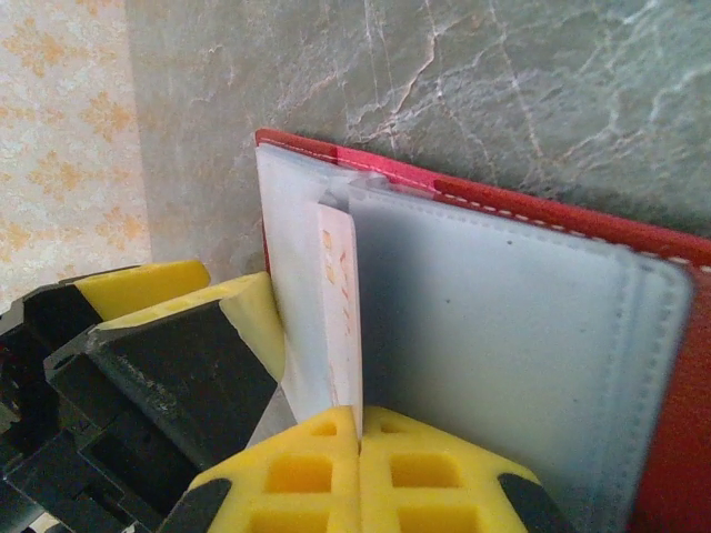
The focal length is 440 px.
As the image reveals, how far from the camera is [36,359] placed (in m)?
0.162

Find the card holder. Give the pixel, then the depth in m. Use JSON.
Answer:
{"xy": [500, 207], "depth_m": 0.074}

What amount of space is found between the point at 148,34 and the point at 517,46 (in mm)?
412

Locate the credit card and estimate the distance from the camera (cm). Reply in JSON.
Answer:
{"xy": [339, 300], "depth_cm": 9.2}

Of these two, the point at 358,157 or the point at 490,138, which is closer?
the point at 490,138

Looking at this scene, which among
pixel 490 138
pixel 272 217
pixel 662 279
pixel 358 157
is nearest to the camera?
pixel 662 279

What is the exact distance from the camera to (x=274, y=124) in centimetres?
16.4

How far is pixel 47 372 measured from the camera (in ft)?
0.375

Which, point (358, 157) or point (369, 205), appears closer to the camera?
point (369, 205)

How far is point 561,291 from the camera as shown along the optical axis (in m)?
0.061

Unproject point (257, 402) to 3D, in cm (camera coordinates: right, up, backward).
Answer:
(-3.3, -4.6, -14.1)

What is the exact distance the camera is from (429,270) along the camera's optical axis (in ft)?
0.267

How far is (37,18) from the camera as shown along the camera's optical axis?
48.2 cm

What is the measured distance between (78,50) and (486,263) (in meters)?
0.613

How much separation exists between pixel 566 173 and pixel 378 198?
3.6 cm

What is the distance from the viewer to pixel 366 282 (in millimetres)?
99

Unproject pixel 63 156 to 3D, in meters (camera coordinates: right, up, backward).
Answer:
(-0.361, 0.130, -0.524)

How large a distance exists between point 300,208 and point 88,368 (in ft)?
0.234

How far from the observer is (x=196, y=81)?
26.0cm
